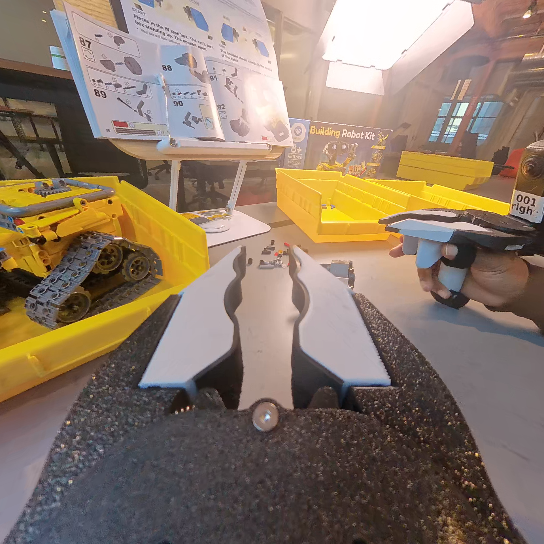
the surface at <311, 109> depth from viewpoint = 25.2 inches
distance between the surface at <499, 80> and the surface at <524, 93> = 20.8 inches
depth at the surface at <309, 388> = 3.0 inches
